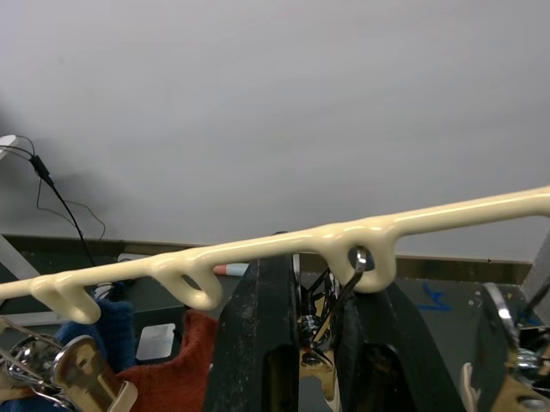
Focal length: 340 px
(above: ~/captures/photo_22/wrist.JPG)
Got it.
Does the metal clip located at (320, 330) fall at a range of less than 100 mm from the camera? yes
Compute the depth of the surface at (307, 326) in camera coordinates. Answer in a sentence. By my estimate, the surface at (307, 326) is 76 mm from the camera.
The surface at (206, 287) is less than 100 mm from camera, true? yes
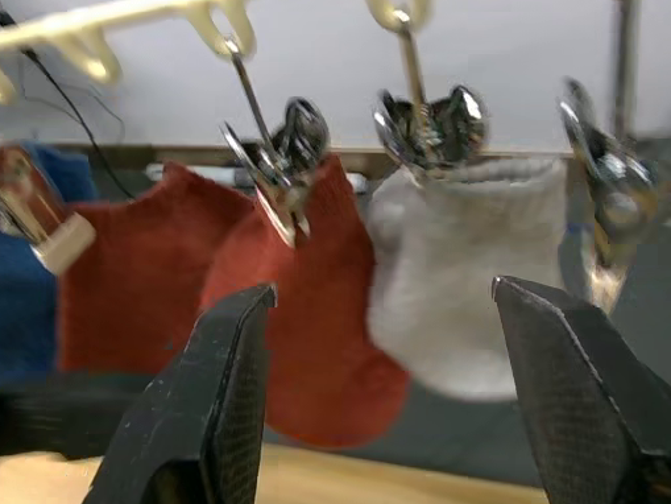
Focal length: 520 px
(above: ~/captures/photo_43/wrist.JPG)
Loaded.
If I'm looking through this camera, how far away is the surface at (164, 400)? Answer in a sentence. The photo places the surface at (164, 400) at a depth of 67 mm.
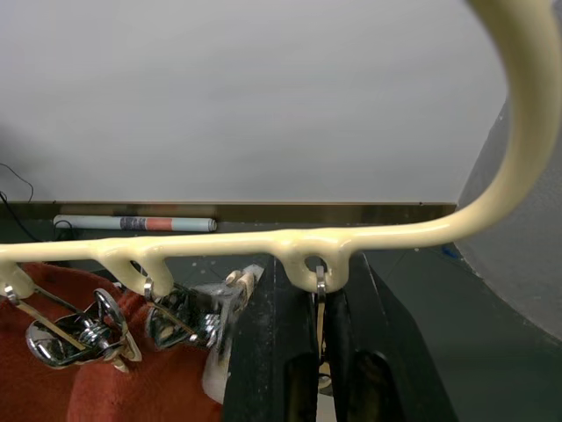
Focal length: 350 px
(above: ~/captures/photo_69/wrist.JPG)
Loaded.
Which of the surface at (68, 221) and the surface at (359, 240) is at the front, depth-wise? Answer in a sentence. Of the surface at (68, 221) and the surface at (359, 240), nearest the camera position is the surface at (359, 240).
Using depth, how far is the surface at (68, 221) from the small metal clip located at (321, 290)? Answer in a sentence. The direct distance between the surface at (68, 221) and the small metal clip located at (321, 290) works out to 1198 mm.
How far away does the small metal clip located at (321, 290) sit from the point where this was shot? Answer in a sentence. The camera depth at the small metal clip located at (321, 290) is 72 mm.
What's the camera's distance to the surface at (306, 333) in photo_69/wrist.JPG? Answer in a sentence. Relative to the camera, the surface at (306, 333) in photo_69/wrist.JPG sits at a depth of 64 mm.
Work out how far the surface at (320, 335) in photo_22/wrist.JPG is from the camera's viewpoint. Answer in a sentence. The distance from the camera to the surface at (320, 335) in photo_22/wrist.JPG is 75 mm.
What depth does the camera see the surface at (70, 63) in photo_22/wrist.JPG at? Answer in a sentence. Measured from the camera, the surface at (70, 63) in photo_22/wrist.JPG is 816 mm away.
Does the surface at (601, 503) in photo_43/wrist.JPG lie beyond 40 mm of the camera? yes
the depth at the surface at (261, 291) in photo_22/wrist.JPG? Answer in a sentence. The camera sees the surface at (261, 291) in photo_22/wrist.JPG at a depth of 69 mm.
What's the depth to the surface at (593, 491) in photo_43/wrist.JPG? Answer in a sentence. The surface at (593, 491) in photo_43/wrist.JPG appears at a camera distance of 67 mm.
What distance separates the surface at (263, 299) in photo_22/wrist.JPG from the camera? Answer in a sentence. By my estimate, the surface at (263, 299) in photo_22/wrist.JPG is 68 mm from the camera.
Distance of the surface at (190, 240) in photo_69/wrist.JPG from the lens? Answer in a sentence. The surface at (190, 240) in photo_69/wrist.JPG has a depth from the camera of 73 mm.
